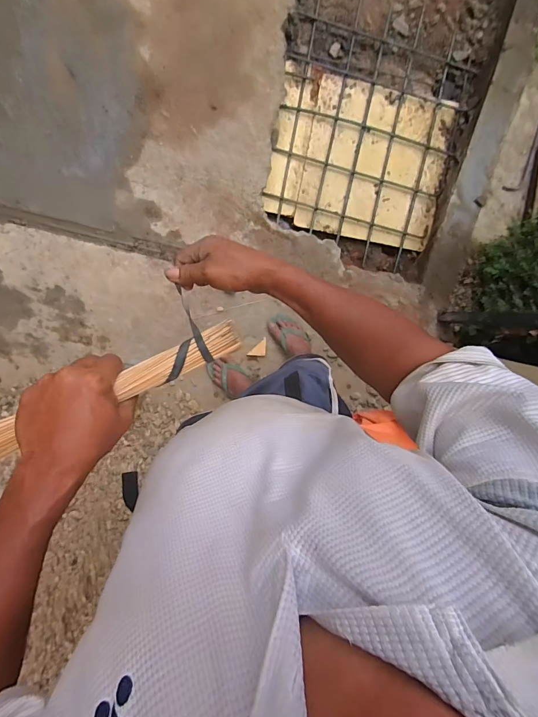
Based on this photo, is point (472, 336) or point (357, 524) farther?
point (472, 336)

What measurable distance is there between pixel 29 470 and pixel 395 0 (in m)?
1.970

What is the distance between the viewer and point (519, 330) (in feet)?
3.543

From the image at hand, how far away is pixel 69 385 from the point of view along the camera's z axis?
1.101 feet

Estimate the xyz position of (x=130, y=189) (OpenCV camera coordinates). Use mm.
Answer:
(-512, -624, 1338)

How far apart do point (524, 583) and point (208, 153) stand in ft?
4.845

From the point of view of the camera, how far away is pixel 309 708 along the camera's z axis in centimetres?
17.0

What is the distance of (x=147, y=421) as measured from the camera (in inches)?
53.72

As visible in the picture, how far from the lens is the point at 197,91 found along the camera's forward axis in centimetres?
129.7

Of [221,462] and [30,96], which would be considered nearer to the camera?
[221,462]

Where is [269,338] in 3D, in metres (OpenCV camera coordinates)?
(0.000, -0.078, 1.380)

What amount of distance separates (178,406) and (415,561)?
1238 millimetres

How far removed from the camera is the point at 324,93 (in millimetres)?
1429

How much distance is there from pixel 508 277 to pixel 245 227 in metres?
0.909

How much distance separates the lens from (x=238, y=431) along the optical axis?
0.383 m

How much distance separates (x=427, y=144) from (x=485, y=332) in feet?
2.569

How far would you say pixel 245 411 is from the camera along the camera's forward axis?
429mm

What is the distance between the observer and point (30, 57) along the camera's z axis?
1.230 meters

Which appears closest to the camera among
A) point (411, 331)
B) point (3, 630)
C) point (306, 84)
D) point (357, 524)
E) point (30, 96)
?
point (357, 524)

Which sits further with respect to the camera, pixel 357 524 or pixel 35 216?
pixel 35 216

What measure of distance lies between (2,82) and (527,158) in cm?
190.8

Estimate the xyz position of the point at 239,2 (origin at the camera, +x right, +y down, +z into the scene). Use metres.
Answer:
(-0.106, -1.244, 1.261)

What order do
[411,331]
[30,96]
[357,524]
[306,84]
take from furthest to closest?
[306,84]
[30,96]
[411,331]
[357,524]
